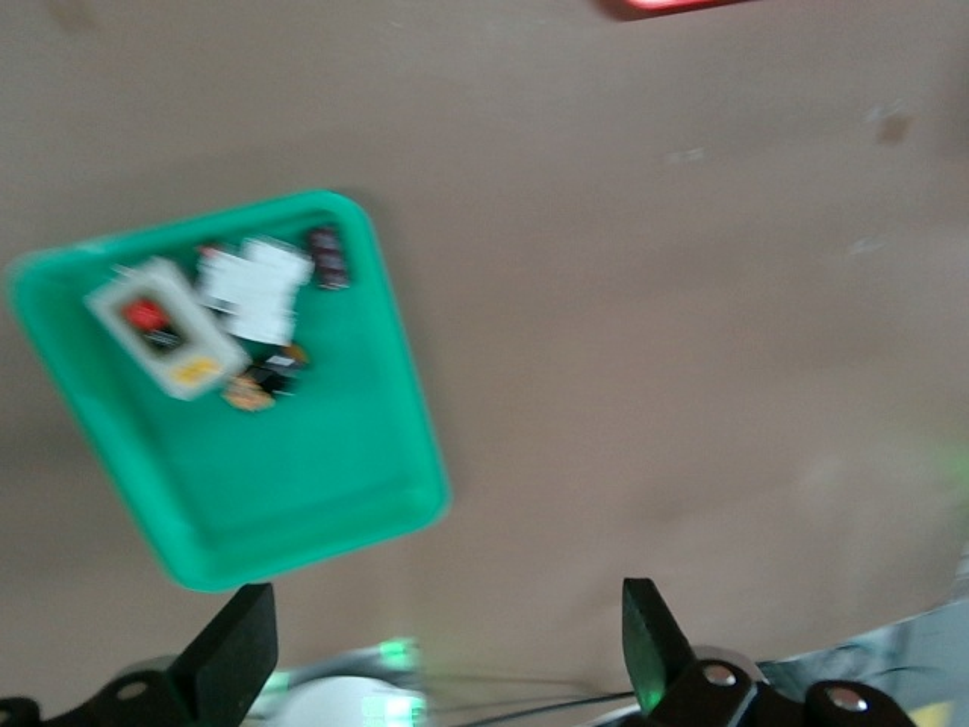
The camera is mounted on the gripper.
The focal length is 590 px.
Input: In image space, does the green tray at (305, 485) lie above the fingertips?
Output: yes
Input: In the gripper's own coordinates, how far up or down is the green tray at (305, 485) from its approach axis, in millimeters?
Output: down: 84 mm
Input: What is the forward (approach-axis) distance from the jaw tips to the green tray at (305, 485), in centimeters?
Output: 39.6 cm
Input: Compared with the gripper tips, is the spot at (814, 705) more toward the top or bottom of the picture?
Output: bottom
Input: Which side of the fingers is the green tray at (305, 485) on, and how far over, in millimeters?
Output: left: 168 mm
